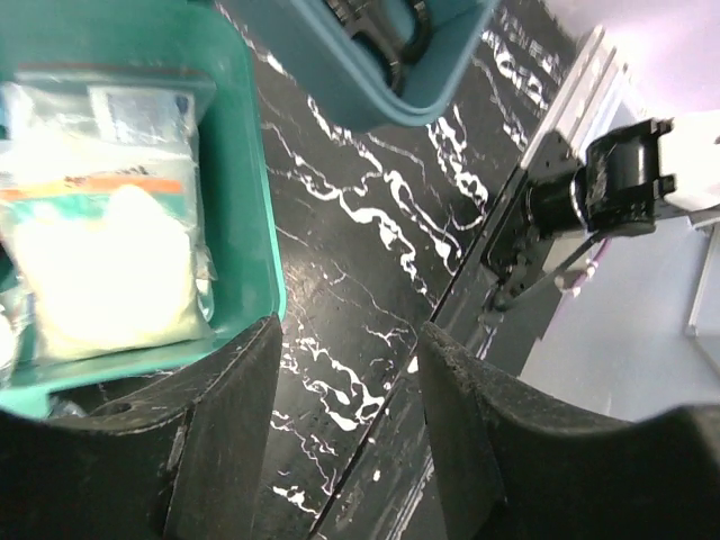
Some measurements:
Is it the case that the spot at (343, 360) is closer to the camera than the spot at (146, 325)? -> No
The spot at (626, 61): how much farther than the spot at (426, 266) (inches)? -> 7.1 inches
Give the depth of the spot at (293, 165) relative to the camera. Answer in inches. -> 13.6 inches
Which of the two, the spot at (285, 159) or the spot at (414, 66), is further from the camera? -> The spot at (285, 159)
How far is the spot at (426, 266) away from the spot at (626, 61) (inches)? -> 17.5 inches
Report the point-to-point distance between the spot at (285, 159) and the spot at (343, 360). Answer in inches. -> 6.5 inches
